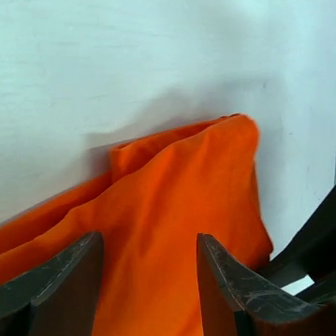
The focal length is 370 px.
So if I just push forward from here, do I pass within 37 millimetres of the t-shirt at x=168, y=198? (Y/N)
Y
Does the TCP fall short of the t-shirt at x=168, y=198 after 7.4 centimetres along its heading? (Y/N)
N
